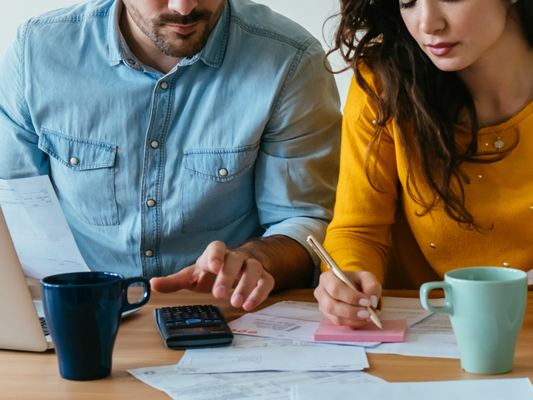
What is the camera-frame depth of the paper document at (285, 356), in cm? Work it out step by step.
Opposite edges: (180, 359), (367, 356)
Physical size across the view ≈ 19.1 cm
Apparent size = √((367 − 180)² + (359 − 356)²) = 187 px
Focal length ≈ 1070 px
Depth = focal length × physical size ÷ apparent size = 1070 × 19.1 ÷ 187 = 109.3 cm
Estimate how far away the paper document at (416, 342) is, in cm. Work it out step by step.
Opposite edges: (368, 348), (458, 353)
Physical size across the view ≈ 9.8 cm
Apparent size = √((458 − 368)² + (353 − 348)²) = 90 px
Depth = focal length × physical size ÷ apparent size = 1070 × 9.8 ÷ 90 = 116.5 cm
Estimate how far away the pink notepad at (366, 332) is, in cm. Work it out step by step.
Opposite edges: (315, 331), (405, 331)
Physical size across the view ≈ 9.9 cm
Apparent size = 405 − 315 = 90 px
Depth = focal length × physical size ÷ apparent size = 1070 × 9.9 ÷ 90 = 117.7 cm
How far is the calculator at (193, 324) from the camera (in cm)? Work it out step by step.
Opposite edges: (158, 328), (227, 324)
Physical size across the view ≈ 7.7 cm
Apparent size = √((227 − 158)² + (328 − 324)²) = 69 px
Depth = focal length × physical size ÷ apparent size = 1070 × 7.7 ÷ 69 = 119.4 cm
